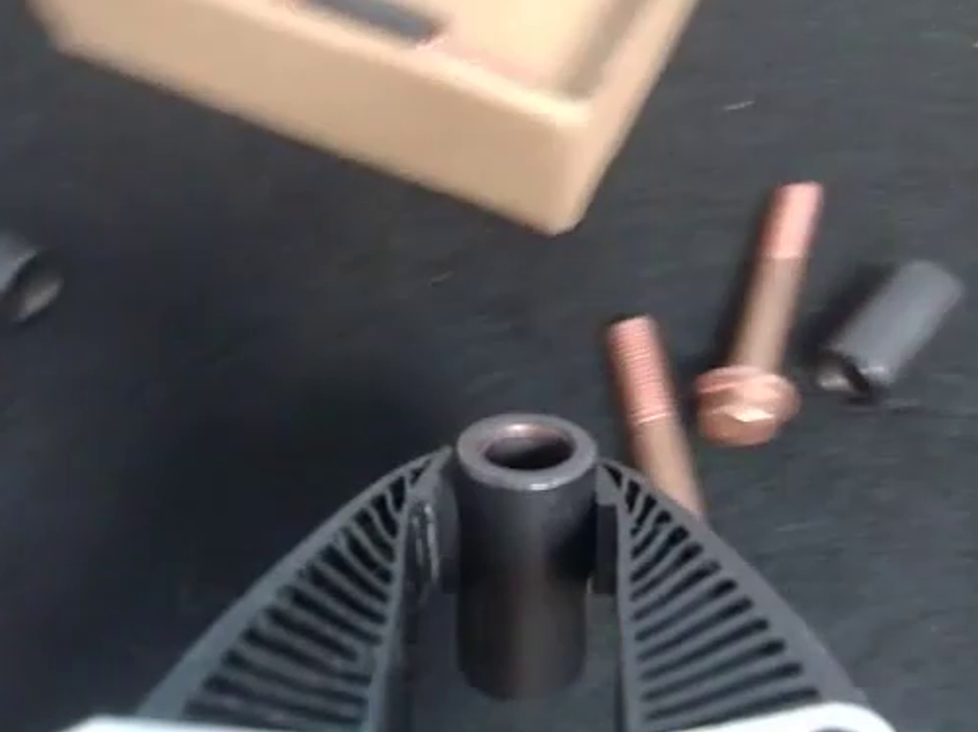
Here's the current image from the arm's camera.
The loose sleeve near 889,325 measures 1.9 centimeters across.
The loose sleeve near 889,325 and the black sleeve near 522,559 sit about 13.4 centimeters from each other.
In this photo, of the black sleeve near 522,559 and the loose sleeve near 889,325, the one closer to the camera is the black sleeve.
